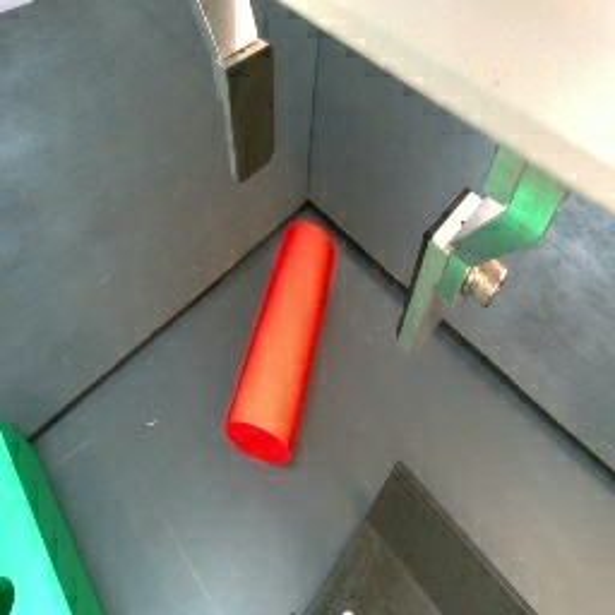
The point at column 251, row 527 and the point at column 166, row 371: which of them is farther from the lens?
the point at column 166, row 371
what is distance of the point at column 258, row 114 to the camera
16.1 centimeters
From where this photo was taken, how far away is the point at column 503, row 390?
31.5 centimeters
I'm wondering how far the point at column 491, row 320 is from the point at column 258, row 114.
24.7 centimeters
What is the depth value of the point at column 491, row 320?
31.6 centimeters
What is the direct line distance between the point at column 106, row 294 and the point at column 251, row 527?
18.2 centimeters
Compute the norm of the vector from the point at column 166, row 371 to the point at column 503, row 390.
28.5 centimeters
Of the two, the point at column 106, row 294 and the point at column 260, row 584, which one is farther back?
the point at column 106, row 294
